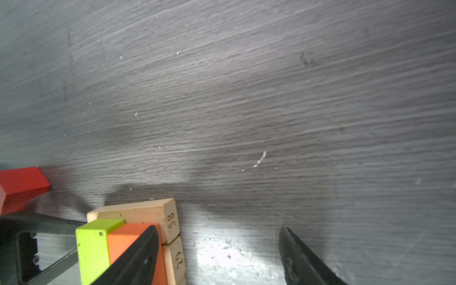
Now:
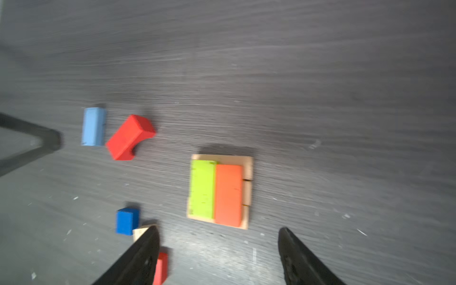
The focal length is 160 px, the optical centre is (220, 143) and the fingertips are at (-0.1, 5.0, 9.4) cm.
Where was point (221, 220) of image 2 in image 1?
out of view
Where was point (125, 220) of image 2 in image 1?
out of view
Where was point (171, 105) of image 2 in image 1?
[59, 141]
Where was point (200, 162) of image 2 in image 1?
[84, 232]
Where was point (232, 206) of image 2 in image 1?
out of view
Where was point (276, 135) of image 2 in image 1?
[199, 155]
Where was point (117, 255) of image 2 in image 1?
out of view
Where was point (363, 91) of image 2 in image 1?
[317, 47]
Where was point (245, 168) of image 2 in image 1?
[161, 227]
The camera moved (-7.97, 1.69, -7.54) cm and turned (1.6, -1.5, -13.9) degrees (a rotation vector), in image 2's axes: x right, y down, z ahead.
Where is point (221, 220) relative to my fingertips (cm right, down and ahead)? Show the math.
Match in image 1: out of view, so can't triangulate
Estimated depth ≈ 17.3 cm
Right of the camera ≈ 0.2 cm
Down from the camera ≈ 7.8 cm
Offset = (right, down, depth) - fingertips = (0.2, 7.8, 17.3) - (-0.1, 5.0, 9.4) = (0.3, 2.8, 7.9) cm
Is that point where the fingertips would close? no
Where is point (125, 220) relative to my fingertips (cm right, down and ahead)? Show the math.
Match in image 1: out of view, so can't triangulate
Estimated depth ≈ 23.3 cm
Right of the camera ≈ -13.7 cm
Down from the camera ≈ 10.5 cm
Offset = (right, down, depth) - fingertips = (-13.7, 10.5, 23.3) - (-0.1, 5.0, 9.4) = (-13.6, 5.5, 13.9) cm
Is that point where the fingertips would close? no
